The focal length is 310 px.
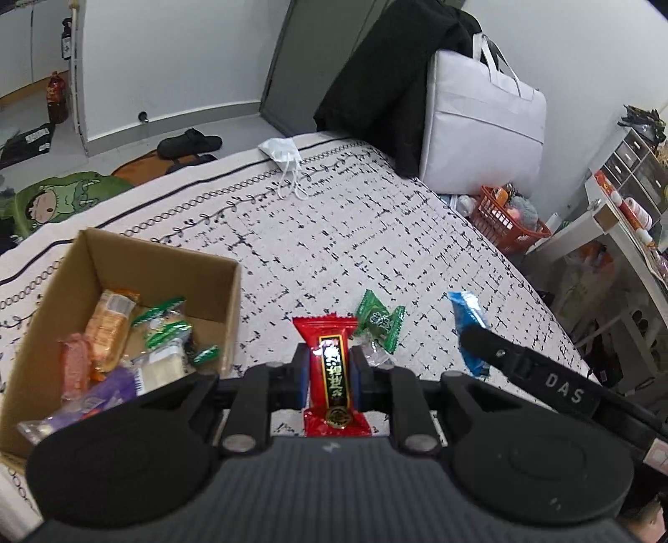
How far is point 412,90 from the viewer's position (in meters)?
0.480

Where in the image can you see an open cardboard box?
(227, 292)

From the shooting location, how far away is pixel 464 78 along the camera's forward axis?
0.460 meters

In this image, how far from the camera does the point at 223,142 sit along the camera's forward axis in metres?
1.263

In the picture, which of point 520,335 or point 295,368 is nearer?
point 295,368

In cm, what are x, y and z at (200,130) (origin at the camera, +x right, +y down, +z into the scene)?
(-61.6, -70.0, 126.4)

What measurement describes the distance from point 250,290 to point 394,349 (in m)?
0.173

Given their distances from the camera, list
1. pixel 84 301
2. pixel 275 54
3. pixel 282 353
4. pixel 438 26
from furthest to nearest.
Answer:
pixel 275 54, pixel 438 26, pixel 282 353, pixel 84 301

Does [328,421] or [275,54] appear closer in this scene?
[328,421]

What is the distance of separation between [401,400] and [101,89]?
4.572ft

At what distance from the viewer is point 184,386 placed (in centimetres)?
8.2

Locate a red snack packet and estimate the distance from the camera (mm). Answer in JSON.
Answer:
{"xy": [331, 368], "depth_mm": 138}

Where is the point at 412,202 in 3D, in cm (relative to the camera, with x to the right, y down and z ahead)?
(14.5, -13.3, 52.4)

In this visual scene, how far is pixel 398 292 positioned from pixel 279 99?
1.393 metres

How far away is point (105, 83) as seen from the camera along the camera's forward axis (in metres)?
0.787

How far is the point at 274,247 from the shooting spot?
14.94 inches

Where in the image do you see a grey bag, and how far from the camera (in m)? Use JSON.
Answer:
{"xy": [479, 125], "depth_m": 0.510}

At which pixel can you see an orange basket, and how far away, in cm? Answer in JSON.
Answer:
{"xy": [507, 221], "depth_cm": 51.4}

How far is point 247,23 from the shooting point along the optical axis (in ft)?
3.301

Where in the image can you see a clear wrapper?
(373,353)

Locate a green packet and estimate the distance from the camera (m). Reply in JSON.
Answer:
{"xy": [380, 319], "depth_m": 0.327}

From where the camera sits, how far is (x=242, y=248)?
36.3 centimetres

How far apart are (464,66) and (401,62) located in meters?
0.128
